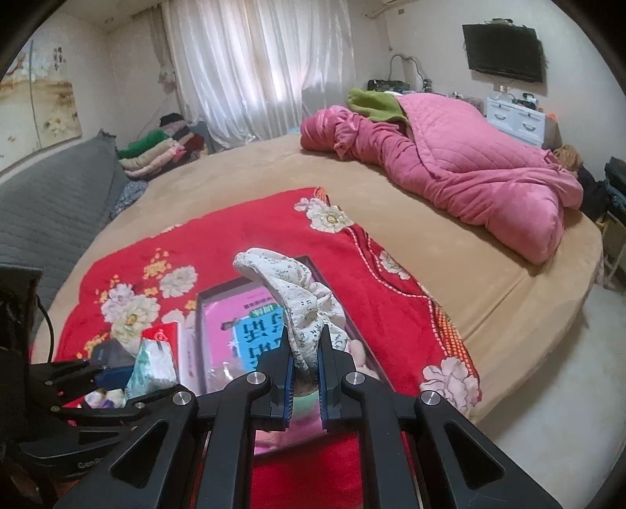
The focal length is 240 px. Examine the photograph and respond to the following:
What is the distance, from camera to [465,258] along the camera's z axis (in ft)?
1.372

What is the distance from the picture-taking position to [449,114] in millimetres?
663

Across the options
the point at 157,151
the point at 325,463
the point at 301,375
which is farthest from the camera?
the point at 157,151

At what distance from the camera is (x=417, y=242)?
1.590 ft

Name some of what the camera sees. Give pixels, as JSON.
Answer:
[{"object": "black housing", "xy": [47, 458]}]

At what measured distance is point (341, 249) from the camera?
0.478 meters

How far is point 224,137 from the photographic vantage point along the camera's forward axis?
2325 mm

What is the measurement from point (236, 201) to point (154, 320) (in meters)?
0.518

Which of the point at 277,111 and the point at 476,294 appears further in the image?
the point at 277,111

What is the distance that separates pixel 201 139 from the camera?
2.125 m

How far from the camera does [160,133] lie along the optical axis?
57.65 inches

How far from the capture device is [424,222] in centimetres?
53.7

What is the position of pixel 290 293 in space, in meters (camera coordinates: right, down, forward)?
(-0.009, 0.013, 0.124)

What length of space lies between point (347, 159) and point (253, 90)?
2037 millimetres

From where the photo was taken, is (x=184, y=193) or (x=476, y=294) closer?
(x=476, y=294)

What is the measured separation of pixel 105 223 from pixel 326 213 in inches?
52.44

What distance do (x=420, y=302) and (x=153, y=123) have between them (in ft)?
9.676

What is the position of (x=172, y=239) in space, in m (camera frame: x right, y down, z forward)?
(-0.407, -0.084, 0.641)
